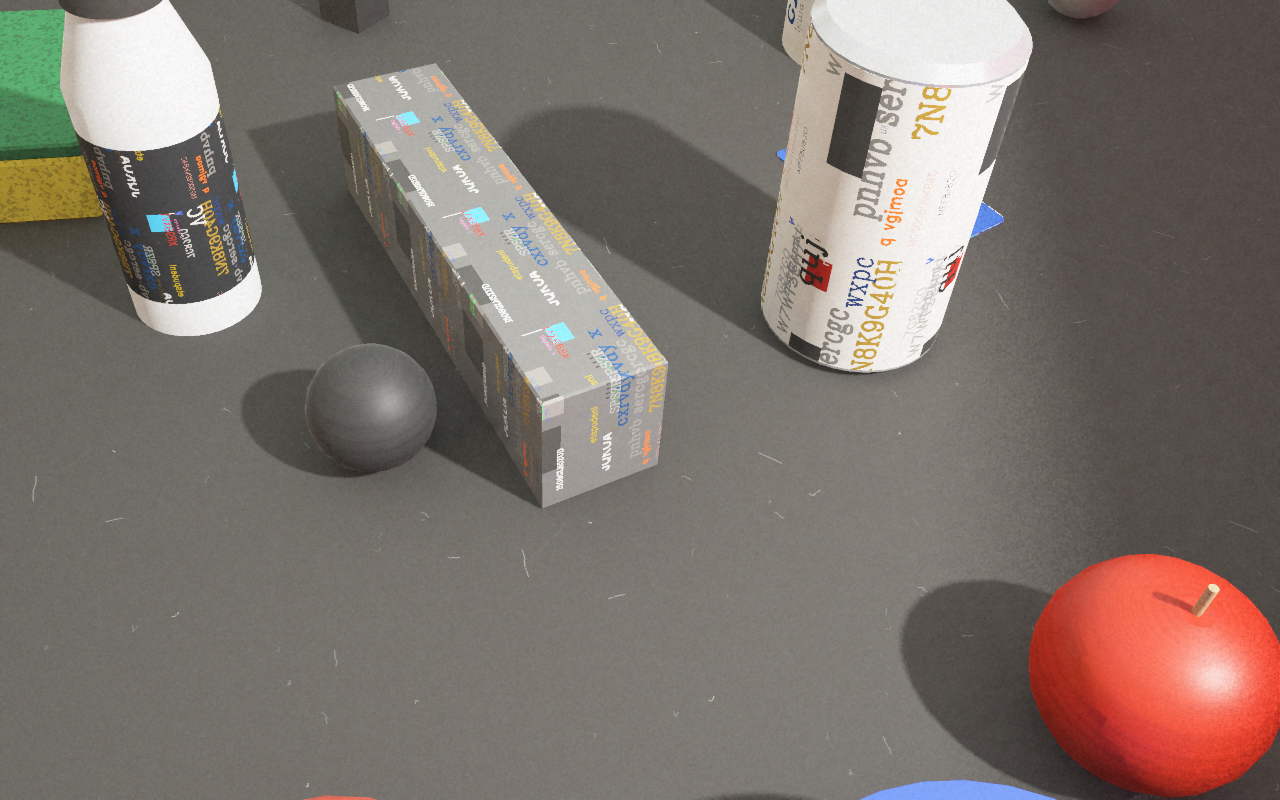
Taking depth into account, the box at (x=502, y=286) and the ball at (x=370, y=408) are 5.6 cm apart.
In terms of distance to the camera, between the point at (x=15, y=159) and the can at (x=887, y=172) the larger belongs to the point at (x=15, y=159).
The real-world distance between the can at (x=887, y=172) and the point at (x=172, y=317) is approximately 24.4 cm.
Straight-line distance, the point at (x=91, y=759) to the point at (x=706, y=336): 23.6 cm.
